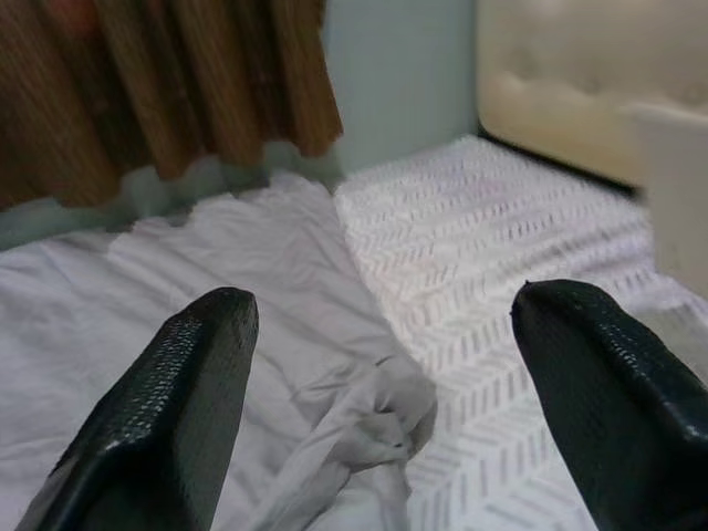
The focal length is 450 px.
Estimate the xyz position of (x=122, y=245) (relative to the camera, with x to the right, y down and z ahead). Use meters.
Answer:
(-0.416, -0.036, 0.786)

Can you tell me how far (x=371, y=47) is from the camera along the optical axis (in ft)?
2.912

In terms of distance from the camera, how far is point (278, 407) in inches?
17.65

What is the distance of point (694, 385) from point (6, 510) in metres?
0.548

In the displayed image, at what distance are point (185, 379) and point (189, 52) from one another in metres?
0.781

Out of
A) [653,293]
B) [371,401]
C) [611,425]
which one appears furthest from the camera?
[653,293]

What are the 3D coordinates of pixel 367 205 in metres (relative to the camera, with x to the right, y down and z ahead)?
(0.021, -0.115, 0.851)

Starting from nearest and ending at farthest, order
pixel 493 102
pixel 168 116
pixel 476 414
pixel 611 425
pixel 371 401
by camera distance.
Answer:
pixel 611 425, pixel 371 401, pixel 476 414, pixel 168 116, pixel 493 102

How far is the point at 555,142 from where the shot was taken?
2.687 ft

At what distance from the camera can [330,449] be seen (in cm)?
33.2

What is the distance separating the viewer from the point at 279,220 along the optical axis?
0.789 metres

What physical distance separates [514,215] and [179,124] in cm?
59.6

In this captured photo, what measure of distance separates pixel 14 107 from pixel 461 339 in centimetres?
69.5

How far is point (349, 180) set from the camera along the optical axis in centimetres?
94.9

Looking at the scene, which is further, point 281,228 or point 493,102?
point 493,102

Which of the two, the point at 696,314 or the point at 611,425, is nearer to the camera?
the point at 611,425

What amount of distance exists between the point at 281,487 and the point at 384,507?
7.5 centimetres

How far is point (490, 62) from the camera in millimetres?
902

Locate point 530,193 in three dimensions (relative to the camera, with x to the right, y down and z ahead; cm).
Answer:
(30.8, -12.8, 78.7)

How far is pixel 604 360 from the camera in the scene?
0.223ft

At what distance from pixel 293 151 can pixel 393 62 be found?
0.906 feet

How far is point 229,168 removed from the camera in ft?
2.885

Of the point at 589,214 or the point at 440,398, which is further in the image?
the point at 589,214
